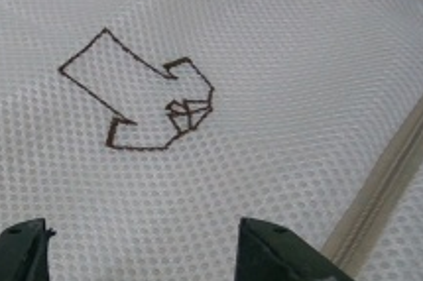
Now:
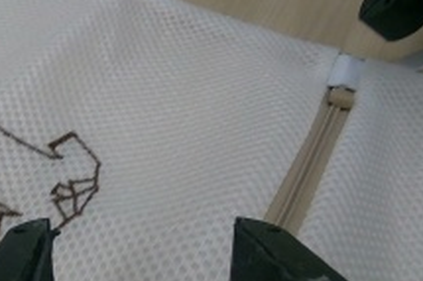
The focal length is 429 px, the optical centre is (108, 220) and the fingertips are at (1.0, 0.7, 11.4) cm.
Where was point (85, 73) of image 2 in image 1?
[202, 3]
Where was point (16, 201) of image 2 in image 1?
[132, 111]
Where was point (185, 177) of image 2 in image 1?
[299, 110]
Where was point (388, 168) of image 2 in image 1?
out of view
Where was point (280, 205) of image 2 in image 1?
[397, 148]
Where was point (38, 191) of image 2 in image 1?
[153, 105]
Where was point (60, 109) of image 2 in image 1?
[176, 33]
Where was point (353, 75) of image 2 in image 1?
out of view
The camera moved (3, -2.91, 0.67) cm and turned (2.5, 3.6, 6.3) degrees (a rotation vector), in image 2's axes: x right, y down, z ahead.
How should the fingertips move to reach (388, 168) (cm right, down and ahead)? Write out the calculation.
Match in image 1: out of view, so can't triangulate
Depth by eye ≈ 19.6 cm
Right of the camera = (x - centre x) * depth / focal length = (388 - 108) * 19.6 / 429 = 12.8 cm
Down from the camera = (y - centre y) * depth / focal length = (168 - 220) * 19.6 / 429 = -2.4 cm
From the fingertips = (right, down, depth) - fingertips = (12.8, -2.4, 19.6) - (1.0, 0.7, 11.4) = (11.8, -3.1, 8.2) cm
Between the fingers? no
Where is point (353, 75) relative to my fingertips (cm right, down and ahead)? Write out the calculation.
Match in image 1: out of view, so can't triangulate
Depth by eye ≈ 22.8 cm
Right of the camera ≈ 13.2 cm
Down from the camera ≈ -7.8 cm
From the fingertips = (right, down, depth) - fingertips = (13.2, -7.8, 22.8) - (1.0, 0.7, 11.4) = (12.2, -8.5, 11.4) cm
Between the fingers? no
